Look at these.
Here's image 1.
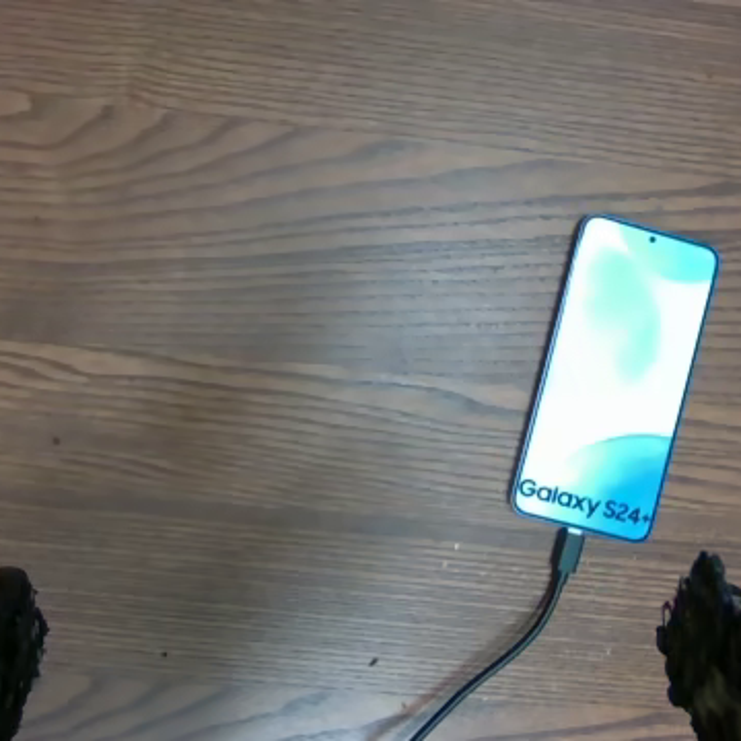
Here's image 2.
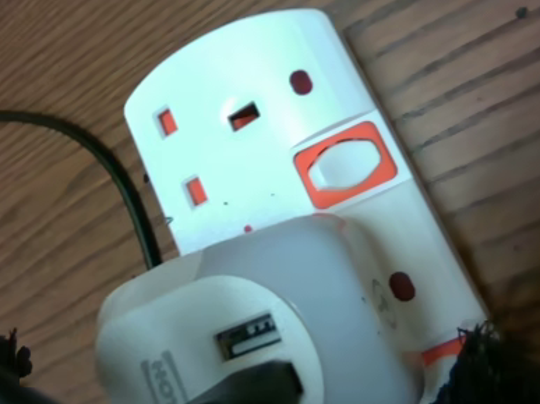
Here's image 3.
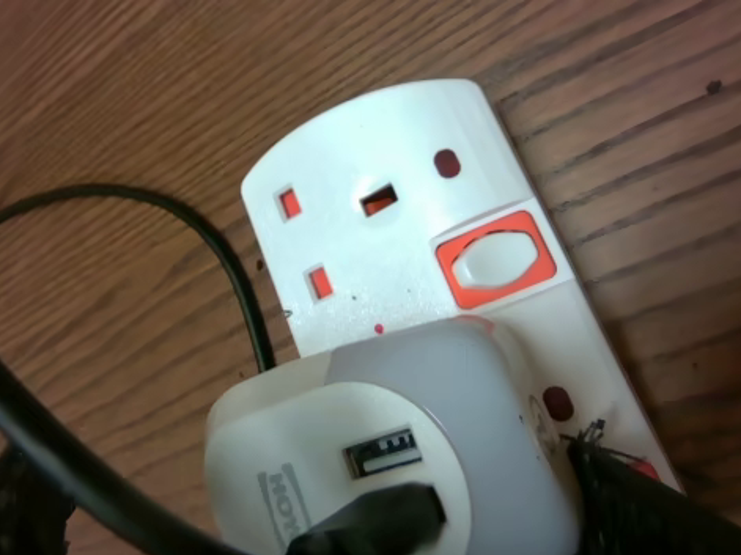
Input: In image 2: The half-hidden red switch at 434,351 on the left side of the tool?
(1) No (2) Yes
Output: (1)
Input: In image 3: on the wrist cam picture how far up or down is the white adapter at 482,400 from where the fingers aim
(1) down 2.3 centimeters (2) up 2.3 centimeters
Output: (2)
